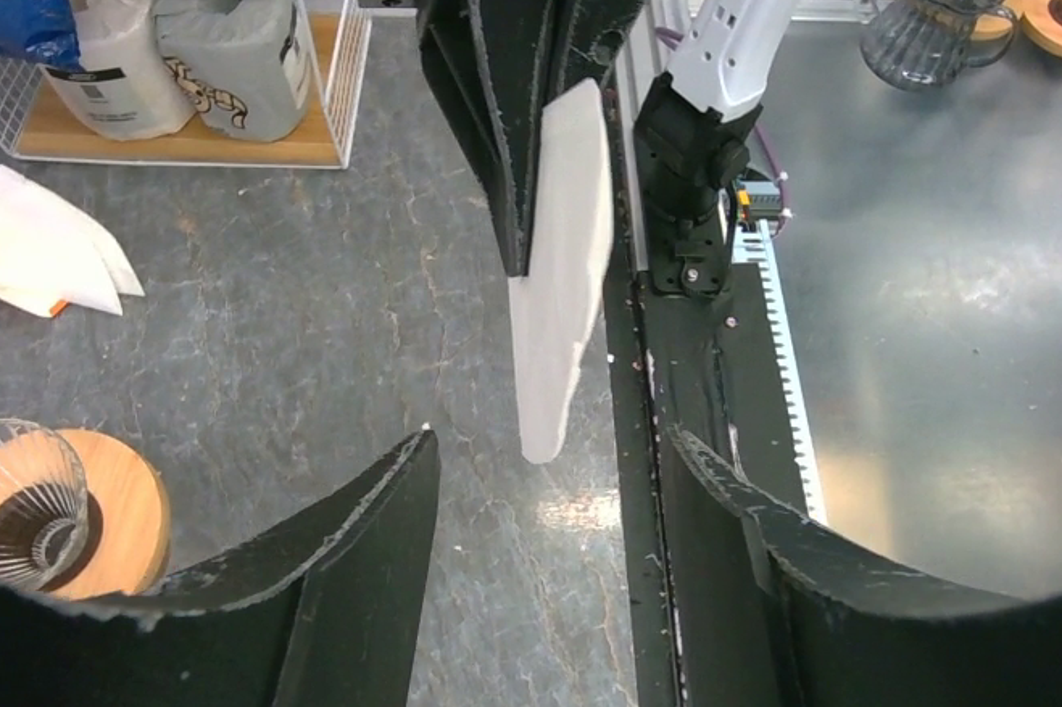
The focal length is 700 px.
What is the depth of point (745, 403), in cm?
57.7
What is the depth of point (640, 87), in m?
0.718
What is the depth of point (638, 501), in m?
0.546
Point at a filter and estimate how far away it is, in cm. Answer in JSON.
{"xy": [226, 13], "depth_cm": 55.9}
